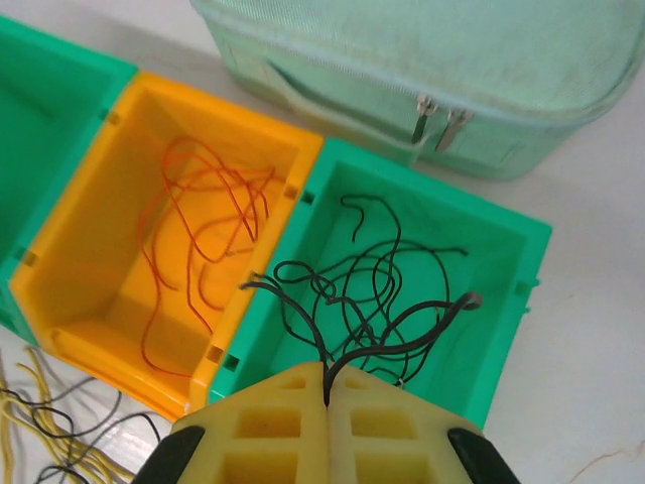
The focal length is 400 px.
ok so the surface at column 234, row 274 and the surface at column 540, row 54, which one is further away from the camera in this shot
The surface at column 234, row 274
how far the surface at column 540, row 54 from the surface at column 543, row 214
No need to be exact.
11 cm
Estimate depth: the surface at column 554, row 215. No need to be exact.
27 cm
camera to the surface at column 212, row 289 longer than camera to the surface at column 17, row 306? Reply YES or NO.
YES
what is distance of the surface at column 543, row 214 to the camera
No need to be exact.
27 cm
